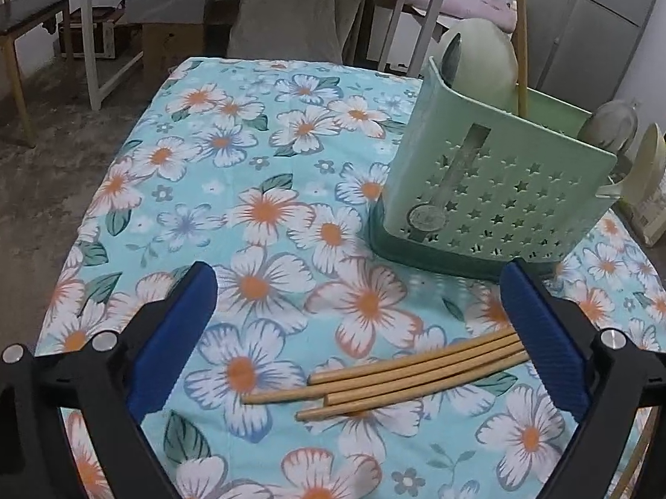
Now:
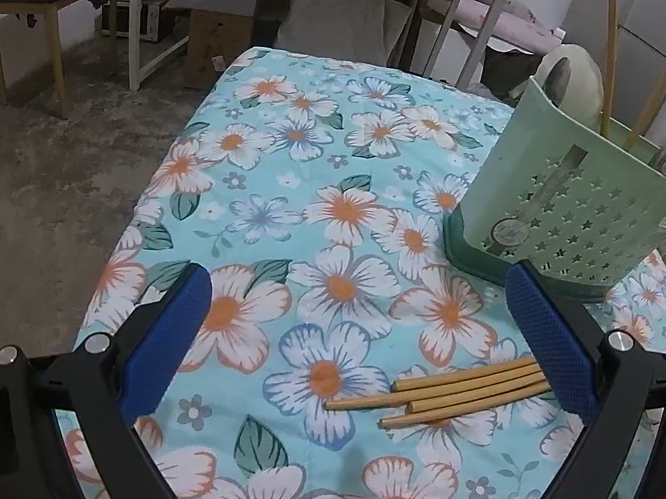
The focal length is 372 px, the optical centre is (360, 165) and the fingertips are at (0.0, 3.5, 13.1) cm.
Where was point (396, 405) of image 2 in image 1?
[313, 398]
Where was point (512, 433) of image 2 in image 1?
[442, 422]
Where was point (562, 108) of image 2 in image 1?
[456, 87]
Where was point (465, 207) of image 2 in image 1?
[385, 196]
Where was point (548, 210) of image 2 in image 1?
[461, 192]
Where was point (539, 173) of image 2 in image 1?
[442, 156]
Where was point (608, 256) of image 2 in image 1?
[544, 232]
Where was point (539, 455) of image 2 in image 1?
[475, 445]
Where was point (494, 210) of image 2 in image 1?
[406, 197]
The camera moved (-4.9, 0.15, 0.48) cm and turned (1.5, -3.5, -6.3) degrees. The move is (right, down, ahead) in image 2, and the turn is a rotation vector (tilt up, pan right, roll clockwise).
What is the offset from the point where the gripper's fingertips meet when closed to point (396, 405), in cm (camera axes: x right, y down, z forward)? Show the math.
In image 1: (313, 398)
Lens distortion: too large to triangulate
Depth by eye ≈ 16.9 cm
Right of the camera ≈ 2.0 cm
Down from the camera ≈ 13.0 cm
Offset = (right, down, depth) − fingertips = (2.0, 13.0, 16.9) − (0.0, 3.5, 13.1) = (2.0, 9.5, 3.8) cm
Between the fingers? no
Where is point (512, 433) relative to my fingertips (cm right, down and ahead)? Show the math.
In image 1: (442, 422)
Lens distortion: too large to triangulate
Depth by eye ≈ 16.5 cm
Right of the camera ≈ 9.1 cm
Down from the camera ≈ 16.1 cm
Offset = (right, down, depth) − fingertips = (9.1, 16.1, 16.5) − (0.0, 3.5, 13.1) = (9.1, 12.6, 3.4) cm
Between the fingers? no
